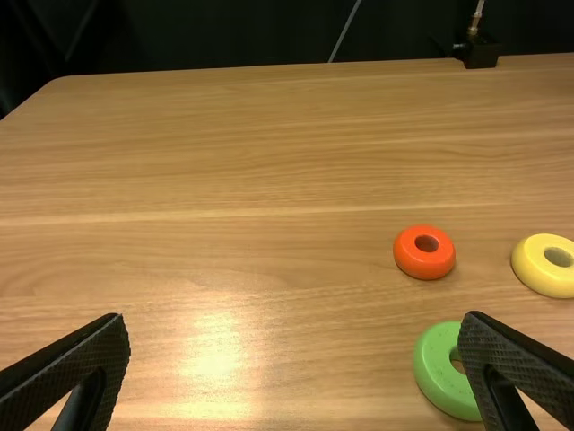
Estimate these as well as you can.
[request] What is the distance between the camera and the spot at [57, 130]? Measure in metres. Reply in plain English.
[reply] It's about 0.444 meters away.
[request] Compute the norm of the vector from the spot at [468, 40] to the spot at [345, 208]. Measure in metres. Reply in plain English.
[reply] Somewhere around 0.402 meters.
[request] What depth does the camera see the spot at [115, 270] at? Measure in metres. Reply in plain English.
[reply] It's roughly 0.272 meters from the lens.
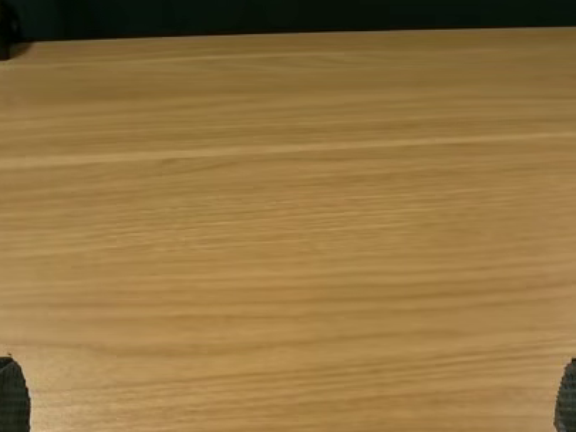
[request] What is the distance between the camera and the spot at [575, 83]? Measure in metres. Reply in plain English.
[reply] It's about 0.505 meters away.
[request] Compute the norm of the vector from the spot at [575, 83] to the spot at [76, 31]. Measure in metres. Reply in plain English.
[reply] Somewhere around 0.556 meters.
[request] What depth does the camera see the spot at [76, 31] at? Measure in metres. Reply in plain English.
[reply] It's roughly 0.657 meters from the lens.
